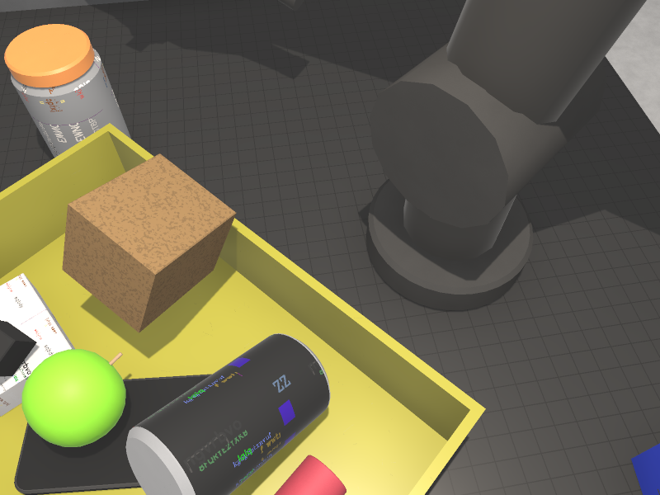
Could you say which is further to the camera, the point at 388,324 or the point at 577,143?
the point at 577,143

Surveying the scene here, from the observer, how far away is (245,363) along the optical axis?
0.363m

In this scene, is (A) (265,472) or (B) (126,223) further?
(A) (265,472)

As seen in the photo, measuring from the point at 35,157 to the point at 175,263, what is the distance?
0.981 feet

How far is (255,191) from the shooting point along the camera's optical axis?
0.540 meters

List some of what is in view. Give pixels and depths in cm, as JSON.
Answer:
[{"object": "jar", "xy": [63, 85], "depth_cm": 45.2}, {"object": "can", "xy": [230, 421], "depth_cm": 32.7}]

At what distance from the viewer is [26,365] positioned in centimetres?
40.7

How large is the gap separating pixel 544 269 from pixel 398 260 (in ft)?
0.457

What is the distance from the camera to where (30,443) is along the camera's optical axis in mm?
394

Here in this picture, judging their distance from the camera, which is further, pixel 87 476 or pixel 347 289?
pixel 347 289

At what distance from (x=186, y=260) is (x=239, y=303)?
0.106 m

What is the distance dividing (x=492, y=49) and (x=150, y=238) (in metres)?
0.230

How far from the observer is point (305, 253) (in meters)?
0.501

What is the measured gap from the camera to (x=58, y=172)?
0.463m

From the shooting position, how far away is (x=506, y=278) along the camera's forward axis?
1.480 feet

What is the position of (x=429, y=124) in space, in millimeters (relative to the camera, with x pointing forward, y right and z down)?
(340, 60, -75)

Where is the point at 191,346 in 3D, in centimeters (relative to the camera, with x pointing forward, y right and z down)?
(44.6, -11.0, 7.9)

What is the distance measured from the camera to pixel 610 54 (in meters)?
1.841
